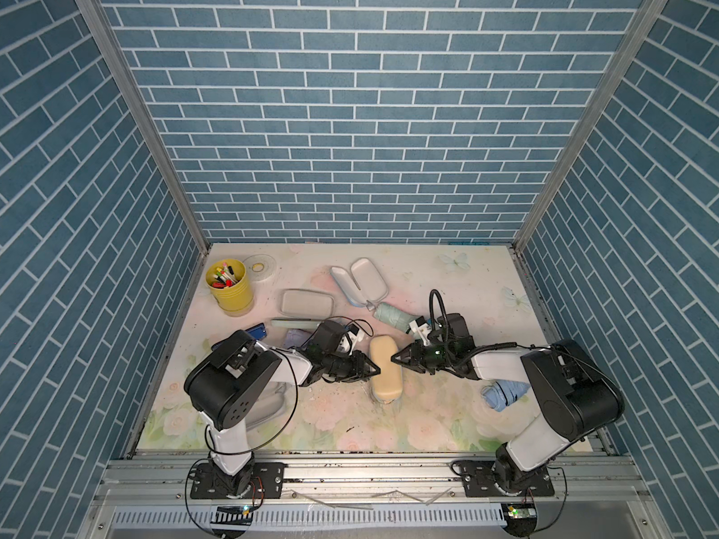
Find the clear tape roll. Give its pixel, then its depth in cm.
(259, 267), 116.5 cm
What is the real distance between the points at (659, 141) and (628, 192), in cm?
12.0
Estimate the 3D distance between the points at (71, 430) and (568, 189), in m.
1.400
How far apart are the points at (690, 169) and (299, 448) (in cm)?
102.1
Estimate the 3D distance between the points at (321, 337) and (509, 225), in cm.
85.4
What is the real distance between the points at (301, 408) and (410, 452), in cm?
29.5
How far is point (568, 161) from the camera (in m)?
0.989
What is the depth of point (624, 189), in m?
0.800
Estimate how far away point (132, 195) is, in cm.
86.4
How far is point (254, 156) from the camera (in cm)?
99.2
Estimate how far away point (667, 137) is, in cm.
69.4
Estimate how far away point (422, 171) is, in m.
1.036
